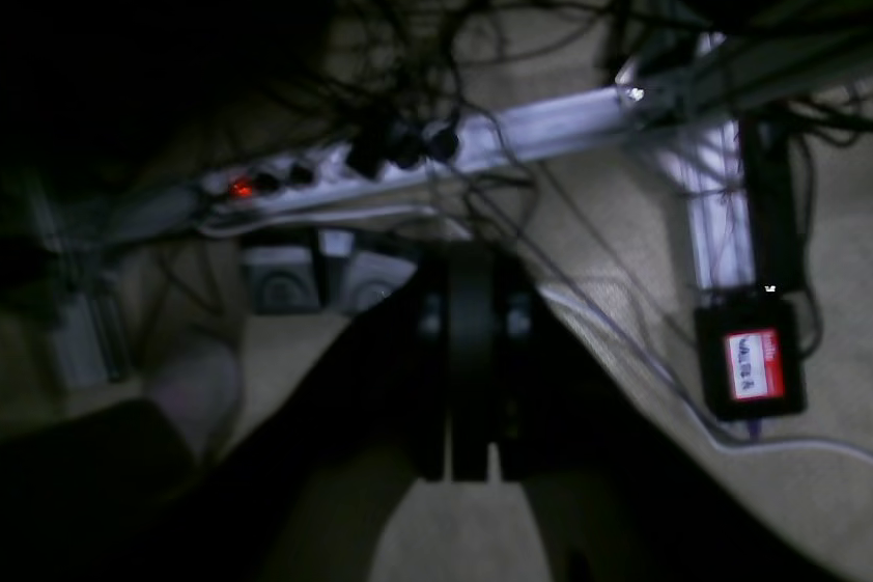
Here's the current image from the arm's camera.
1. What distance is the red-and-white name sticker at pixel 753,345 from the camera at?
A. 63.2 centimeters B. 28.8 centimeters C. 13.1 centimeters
A. 63.2 centimeters
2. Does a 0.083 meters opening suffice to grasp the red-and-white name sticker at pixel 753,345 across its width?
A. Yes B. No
A. Yes
